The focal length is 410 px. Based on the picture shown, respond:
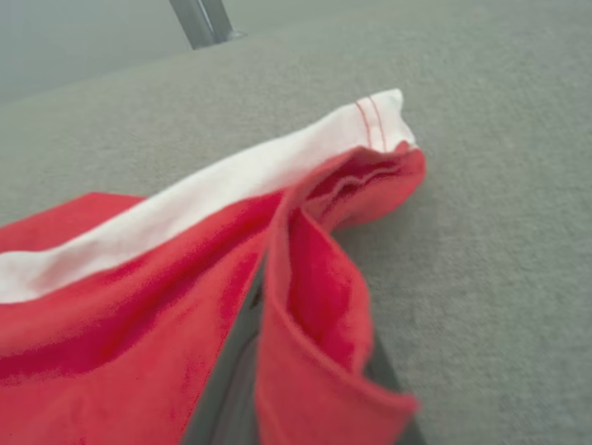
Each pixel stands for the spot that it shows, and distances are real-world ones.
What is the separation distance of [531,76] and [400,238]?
4.67 inches

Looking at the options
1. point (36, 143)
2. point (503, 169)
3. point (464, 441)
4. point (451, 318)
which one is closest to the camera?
point (464, 441)

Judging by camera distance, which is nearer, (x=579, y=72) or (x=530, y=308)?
(x=530, y=308)

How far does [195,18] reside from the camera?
0.61m

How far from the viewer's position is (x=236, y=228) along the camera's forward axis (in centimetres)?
14.4

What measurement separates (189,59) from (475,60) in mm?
211

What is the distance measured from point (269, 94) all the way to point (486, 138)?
0.416 ft

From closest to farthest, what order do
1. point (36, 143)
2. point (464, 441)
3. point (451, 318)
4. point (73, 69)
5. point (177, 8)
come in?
point (464, 441)
point (451, 318)
point (36, 143)
point (177, 8)
point (73, 69)

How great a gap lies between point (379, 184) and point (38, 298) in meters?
0.14

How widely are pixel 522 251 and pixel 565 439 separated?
0.198 ft

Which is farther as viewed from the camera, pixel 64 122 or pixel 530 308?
pixel 64 122

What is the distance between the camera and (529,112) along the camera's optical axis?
0.19m

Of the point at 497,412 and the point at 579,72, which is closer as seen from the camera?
the point at 497,412

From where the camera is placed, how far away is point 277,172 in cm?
15.0

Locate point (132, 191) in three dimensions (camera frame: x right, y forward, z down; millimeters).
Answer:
(-88, 216, -17)

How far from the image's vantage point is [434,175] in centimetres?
17.6

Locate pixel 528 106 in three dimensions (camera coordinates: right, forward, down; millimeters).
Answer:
(109, 191, -54)

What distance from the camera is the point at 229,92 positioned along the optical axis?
0.858 ft

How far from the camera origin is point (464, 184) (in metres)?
0.17

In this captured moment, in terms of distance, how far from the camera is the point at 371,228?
0.17 metres

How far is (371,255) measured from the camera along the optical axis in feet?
0.52

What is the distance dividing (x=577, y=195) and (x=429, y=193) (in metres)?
0.05

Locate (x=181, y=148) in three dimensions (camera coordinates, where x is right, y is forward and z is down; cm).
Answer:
(-6.6, 23.2, -4.2)
